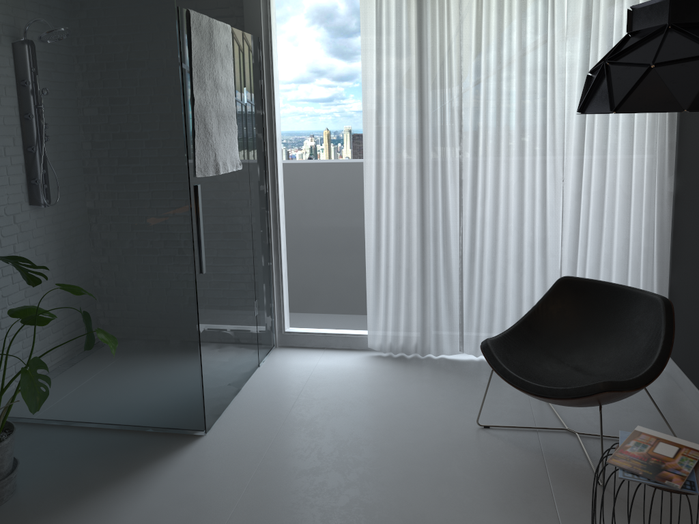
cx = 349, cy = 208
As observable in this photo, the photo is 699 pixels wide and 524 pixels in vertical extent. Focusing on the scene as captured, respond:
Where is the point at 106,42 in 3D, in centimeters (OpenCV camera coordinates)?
(-115, -78, 284)

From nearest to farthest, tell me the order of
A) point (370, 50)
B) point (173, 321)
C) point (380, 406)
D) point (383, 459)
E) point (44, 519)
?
point (44, 519), point (383, 459), point (173, 321), point (380, 406), point (370, 50)

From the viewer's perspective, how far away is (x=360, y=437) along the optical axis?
9.85ft

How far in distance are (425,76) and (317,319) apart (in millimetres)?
1801

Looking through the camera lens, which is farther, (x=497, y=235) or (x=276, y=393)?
(x=497, y=235)

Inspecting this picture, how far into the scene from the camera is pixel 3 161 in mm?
3031

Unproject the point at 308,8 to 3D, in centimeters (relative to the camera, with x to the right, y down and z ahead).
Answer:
(-26, -129, 389)

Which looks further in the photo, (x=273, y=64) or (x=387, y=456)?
(x=273, y=64)

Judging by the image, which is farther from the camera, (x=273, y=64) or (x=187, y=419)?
(x=273, y=64)

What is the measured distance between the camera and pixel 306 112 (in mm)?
3995

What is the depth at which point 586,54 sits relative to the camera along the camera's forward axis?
3.47 metres

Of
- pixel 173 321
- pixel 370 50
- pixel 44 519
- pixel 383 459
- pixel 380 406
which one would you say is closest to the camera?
pixel 44 519

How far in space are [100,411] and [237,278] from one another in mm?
992

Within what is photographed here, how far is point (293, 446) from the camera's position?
293 centimetres

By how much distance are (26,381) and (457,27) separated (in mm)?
2885

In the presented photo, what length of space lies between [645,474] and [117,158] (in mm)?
2531

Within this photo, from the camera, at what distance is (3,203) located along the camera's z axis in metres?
3.07

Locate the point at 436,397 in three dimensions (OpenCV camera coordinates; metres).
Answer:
(0.49, 1.07, 3.40)

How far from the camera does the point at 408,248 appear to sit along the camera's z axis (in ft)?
12.7

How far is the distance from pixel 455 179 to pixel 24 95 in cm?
242

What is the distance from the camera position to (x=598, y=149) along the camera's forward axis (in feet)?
11.8

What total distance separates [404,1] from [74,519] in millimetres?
3165

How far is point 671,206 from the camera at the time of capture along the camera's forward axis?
140 inches
